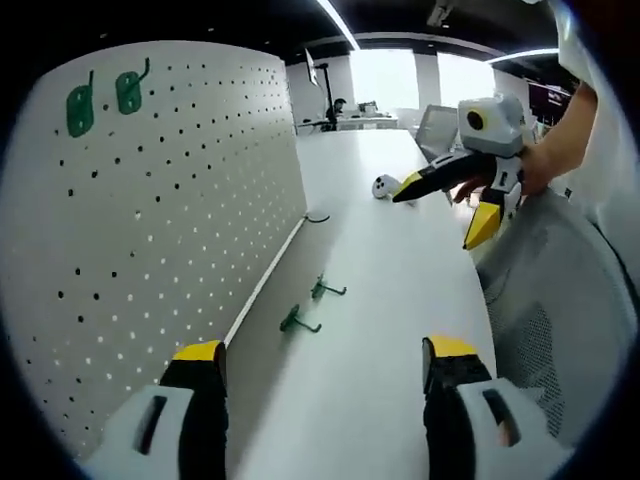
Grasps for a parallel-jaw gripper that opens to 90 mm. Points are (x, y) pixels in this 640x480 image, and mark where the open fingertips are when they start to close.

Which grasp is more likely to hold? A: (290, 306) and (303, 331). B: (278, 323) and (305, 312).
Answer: A

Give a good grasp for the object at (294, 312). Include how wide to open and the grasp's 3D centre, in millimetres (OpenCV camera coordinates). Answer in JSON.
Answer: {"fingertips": [[286, 301], [302, 338]], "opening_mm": 67, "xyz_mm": [-39, 101, 271]}

